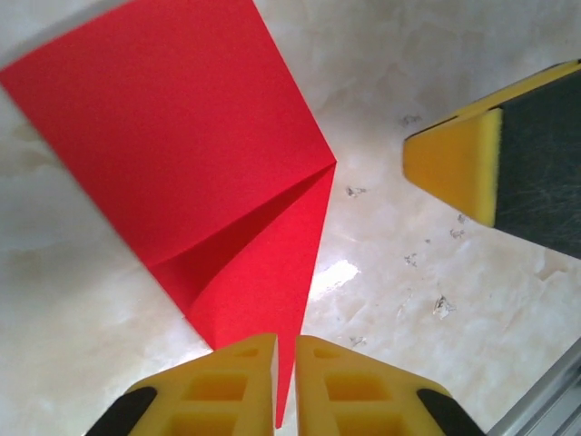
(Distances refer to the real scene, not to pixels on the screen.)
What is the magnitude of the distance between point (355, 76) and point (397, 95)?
0.028 meters

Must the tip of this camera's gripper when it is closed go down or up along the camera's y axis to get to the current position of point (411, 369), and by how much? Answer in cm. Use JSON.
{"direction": "down", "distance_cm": 5.4}

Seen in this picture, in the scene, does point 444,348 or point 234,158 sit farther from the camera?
point 444,348

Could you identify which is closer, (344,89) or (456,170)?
(456,170)

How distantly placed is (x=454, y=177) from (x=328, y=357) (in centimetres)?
7.3

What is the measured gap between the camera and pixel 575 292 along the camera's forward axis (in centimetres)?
26.8

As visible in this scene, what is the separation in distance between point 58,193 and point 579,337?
35.9 centimetres

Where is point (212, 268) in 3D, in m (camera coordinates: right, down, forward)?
(-0.032, 0.021, 0.160)

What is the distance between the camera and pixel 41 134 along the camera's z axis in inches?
5.21

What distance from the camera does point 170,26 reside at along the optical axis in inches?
5.69

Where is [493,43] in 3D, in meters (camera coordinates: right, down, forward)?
(0.130, -0.111, 0.219)

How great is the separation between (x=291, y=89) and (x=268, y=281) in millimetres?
91

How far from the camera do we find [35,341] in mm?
137

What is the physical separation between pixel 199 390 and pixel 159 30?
13.7cm

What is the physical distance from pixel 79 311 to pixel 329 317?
0.116m

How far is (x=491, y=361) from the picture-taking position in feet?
0.779

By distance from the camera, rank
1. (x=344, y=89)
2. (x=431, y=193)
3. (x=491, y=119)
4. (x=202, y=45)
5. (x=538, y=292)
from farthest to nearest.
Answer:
(x=538, y=292)
(x=344, y=89)
(x=202, y=45)
(x=431, y=193)
(x=491, y=119)

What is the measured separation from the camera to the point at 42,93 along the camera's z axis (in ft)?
0.432

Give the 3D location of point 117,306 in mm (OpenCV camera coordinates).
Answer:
(-69, 35, 147)

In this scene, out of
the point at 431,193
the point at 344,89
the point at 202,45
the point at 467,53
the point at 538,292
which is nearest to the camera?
the point at 431,193

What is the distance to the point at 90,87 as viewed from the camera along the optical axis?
137 mm

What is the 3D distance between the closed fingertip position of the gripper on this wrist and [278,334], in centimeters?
8.5

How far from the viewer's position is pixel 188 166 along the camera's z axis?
0.499 ft

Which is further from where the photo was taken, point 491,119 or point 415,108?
point 415,108

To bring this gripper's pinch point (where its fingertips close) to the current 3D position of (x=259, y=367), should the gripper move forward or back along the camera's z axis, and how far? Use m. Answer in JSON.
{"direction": "back", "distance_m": 0.022}

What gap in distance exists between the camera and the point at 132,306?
149 mm

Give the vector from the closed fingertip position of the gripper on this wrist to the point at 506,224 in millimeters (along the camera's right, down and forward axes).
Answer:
(66, -33, 12)
